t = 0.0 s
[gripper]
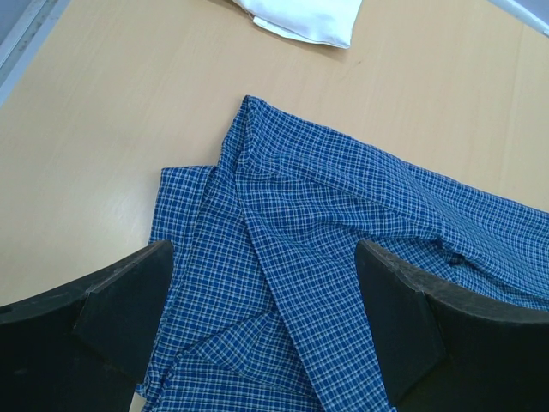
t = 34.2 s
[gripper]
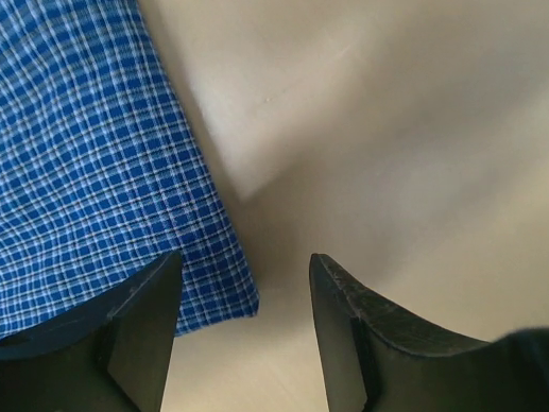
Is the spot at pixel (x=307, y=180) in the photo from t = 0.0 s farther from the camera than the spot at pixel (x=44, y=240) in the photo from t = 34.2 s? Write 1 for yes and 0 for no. 1
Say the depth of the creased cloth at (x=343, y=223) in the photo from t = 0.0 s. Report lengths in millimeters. 314
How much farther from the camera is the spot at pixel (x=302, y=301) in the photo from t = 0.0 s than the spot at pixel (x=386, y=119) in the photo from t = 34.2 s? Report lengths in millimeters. 129
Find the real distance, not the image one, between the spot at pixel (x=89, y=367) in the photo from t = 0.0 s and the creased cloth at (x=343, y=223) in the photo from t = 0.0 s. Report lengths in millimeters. 256
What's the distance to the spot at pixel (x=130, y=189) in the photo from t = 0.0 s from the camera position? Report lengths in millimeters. 292
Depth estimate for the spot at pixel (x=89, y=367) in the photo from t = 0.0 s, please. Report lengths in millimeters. 85
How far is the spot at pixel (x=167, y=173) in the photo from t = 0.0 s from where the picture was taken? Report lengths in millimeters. 281
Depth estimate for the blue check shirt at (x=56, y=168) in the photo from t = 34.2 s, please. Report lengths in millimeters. 159
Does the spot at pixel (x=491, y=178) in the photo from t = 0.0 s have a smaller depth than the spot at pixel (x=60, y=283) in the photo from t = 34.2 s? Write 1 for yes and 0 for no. 0
